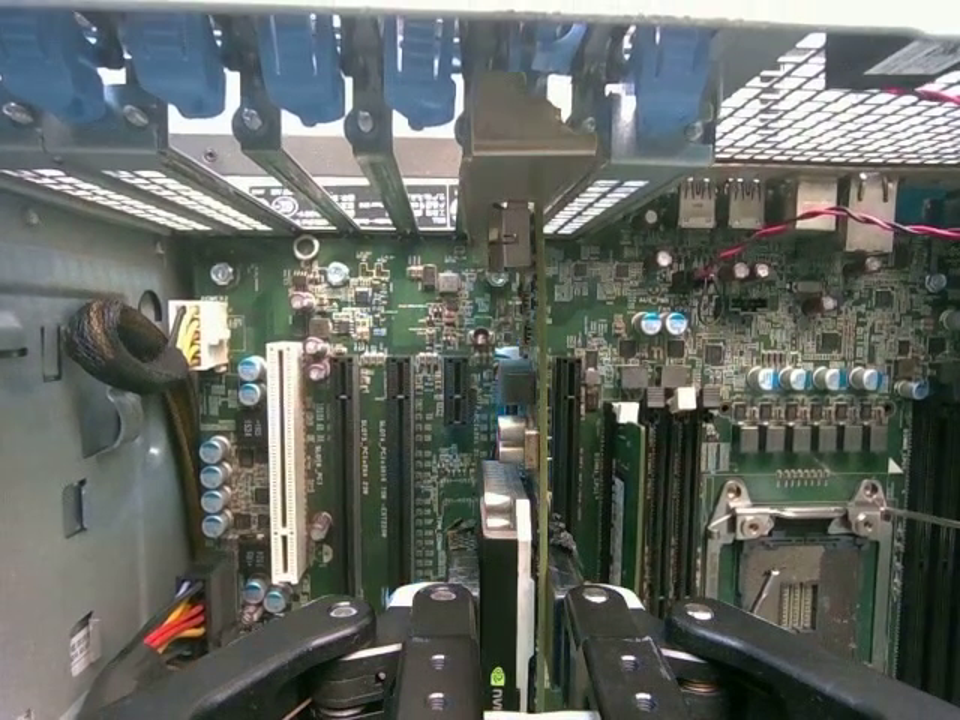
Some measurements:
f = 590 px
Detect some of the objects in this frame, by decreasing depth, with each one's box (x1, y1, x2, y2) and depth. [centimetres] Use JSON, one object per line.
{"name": "green motherboard", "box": [195, 222, 956, 669], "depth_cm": 22.8}
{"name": "white expansion slot", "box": [267, 342, 308, 585], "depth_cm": 20.7}
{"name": "black cable bundle", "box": [78, 584, 202, 720], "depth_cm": 16.8}
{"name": "black cable bundle", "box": [64, 300, 204, 558], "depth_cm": 15.3}
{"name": "blue plastic clip", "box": [507, 22, 532, 72], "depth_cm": 10.4}
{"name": "blue plastic clip", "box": [532, 22, 586, 75], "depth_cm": 9.7}
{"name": "blue plastic clip", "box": [630, 26, 714, 140], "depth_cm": 9.6}
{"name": "blue plastic clip", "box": [256, 15, 345, 126], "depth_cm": 9.4}
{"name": "blue plastic clip", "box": [382, 18, 456, 129], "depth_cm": 9.4}
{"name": "blue plastic clip", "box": [122, 12, 225, 118], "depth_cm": 9.3}
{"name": "blue plastic clip", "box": [0, 10, 106, 123], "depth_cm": 9.1}

